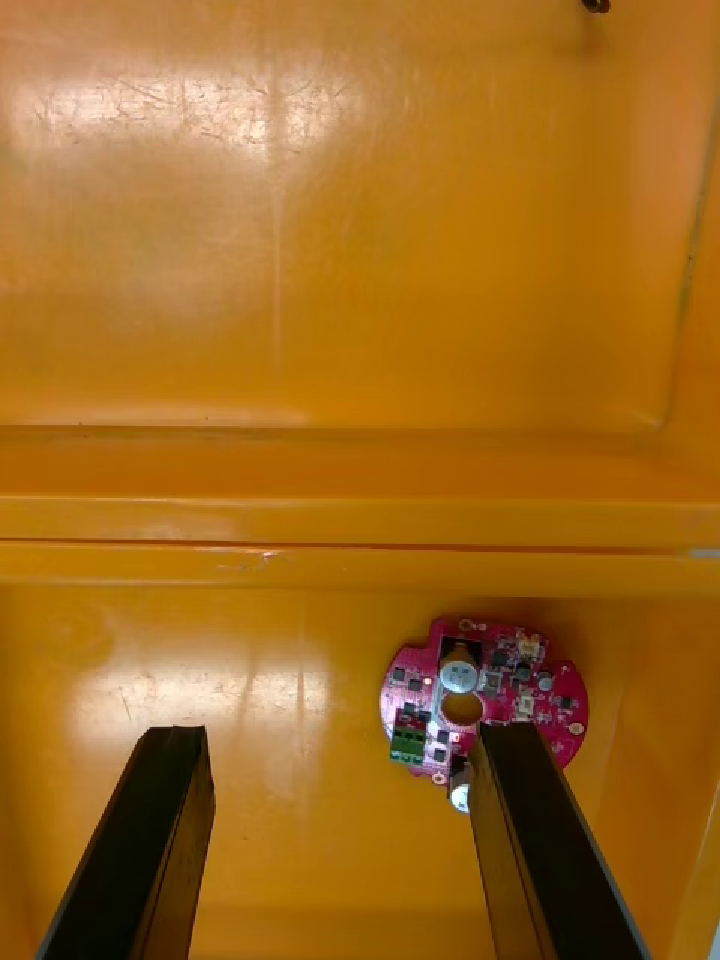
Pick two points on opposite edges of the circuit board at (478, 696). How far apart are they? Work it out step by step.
Actual size ≈ 8.9 cm
Edges: (382, 711), (581, 681)
Apparent size = √((581 - 382)² + (711 - 681)²) = 201 px
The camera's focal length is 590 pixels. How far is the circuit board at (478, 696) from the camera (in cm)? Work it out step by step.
Distance from the camera = focal length · actual size / apparent size = 590 · 8.9 / 201 = 26.1 cm
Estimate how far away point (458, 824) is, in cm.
29.4
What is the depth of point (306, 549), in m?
0.181
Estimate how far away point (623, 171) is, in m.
0.205
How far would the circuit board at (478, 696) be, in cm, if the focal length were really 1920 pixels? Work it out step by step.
Distance from the camera = focal length · actual size / apparent size = 1920 · 8.9 / 201 = 85.0 cm
